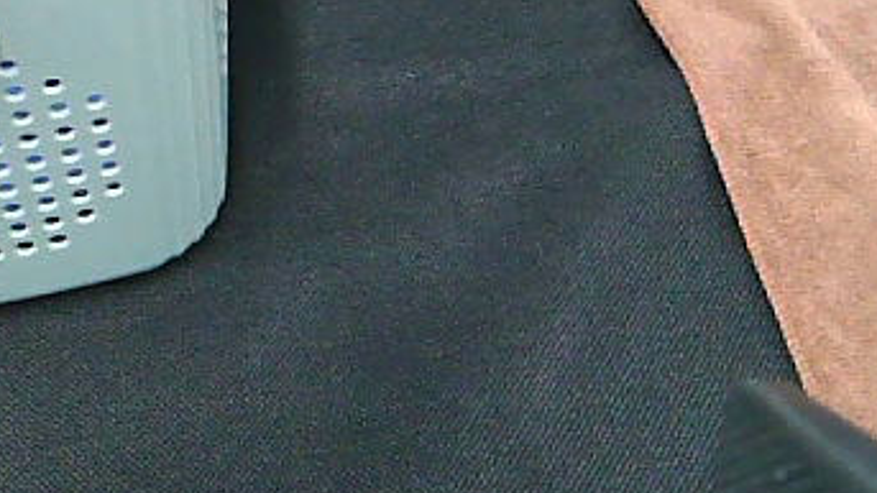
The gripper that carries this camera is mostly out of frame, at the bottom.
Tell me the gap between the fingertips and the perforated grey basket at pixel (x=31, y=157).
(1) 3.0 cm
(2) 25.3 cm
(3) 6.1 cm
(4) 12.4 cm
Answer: 2
